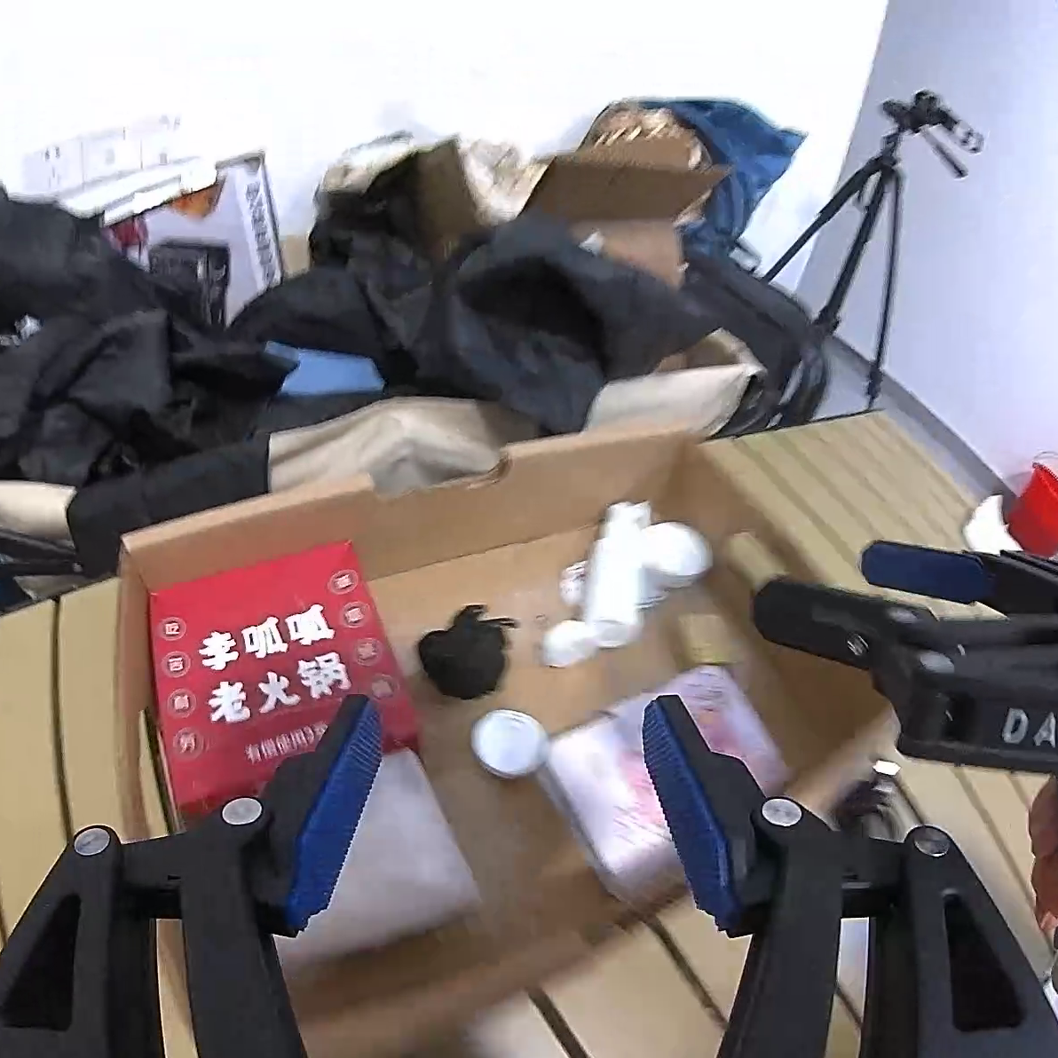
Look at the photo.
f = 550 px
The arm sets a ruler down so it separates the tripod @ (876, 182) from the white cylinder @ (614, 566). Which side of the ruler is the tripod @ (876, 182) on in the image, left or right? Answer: Right.
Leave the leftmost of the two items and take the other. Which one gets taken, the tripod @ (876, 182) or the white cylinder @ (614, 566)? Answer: The tripod.
